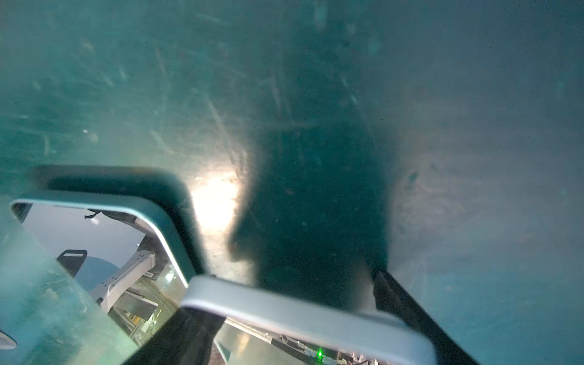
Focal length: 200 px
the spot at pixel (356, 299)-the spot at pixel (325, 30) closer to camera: the spot at pixel (325, 30)
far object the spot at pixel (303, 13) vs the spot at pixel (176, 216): the spot at pixel (176, 216)
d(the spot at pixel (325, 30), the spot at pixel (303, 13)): 7 mm
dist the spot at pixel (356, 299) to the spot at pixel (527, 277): 68 mm
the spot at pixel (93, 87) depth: 69 mm
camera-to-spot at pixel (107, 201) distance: 86 mm
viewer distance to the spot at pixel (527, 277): 83 mm
